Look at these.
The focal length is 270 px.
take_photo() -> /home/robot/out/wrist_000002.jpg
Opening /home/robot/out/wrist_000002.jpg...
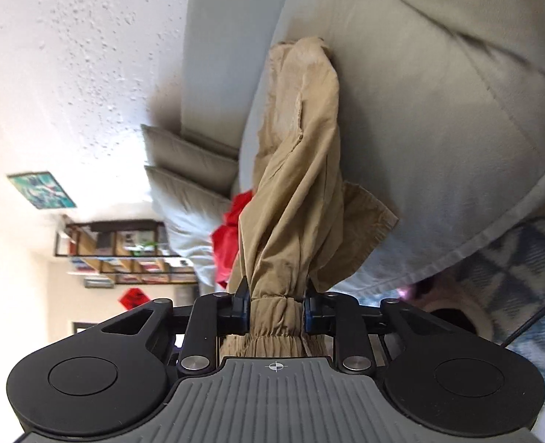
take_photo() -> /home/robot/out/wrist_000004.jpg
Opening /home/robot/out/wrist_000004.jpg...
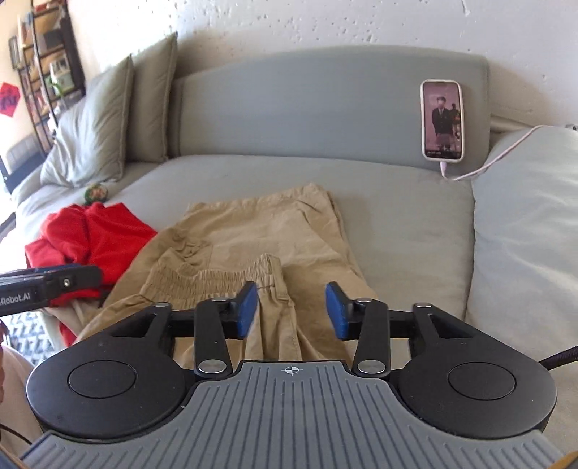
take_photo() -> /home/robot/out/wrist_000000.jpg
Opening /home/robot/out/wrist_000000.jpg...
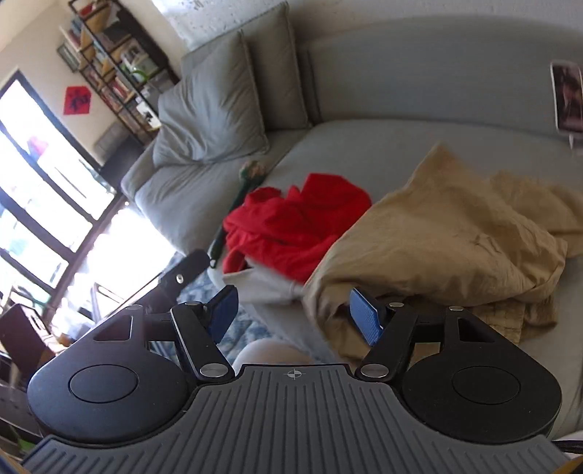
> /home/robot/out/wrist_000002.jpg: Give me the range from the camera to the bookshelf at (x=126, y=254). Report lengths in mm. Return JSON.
{"value_mm": 2125}
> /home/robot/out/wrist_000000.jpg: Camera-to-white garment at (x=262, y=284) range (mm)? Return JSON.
{"value_mm": 447}
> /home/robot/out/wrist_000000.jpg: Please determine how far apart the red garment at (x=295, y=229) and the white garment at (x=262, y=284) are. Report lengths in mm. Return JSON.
{"value_mm": 109}
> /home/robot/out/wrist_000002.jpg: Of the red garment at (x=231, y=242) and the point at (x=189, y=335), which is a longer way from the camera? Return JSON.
{"value": "red garment at (x=231, y=242)"}
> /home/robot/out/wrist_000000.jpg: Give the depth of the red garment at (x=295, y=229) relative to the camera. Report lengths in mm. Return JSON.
{"value_mm": 464}
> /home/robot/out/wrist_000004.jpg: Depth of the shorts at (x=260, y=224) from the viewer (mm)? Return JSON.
{"value_mm": 377}
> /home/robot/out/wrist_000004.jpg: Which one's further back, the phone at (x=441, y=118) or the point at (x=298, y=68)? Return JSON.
{"value": "point at (x=298, y=68)"}
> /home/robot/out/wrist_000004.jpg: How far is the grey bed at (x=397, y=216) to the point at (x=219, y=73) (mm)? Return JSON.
{"value_mm": 673}
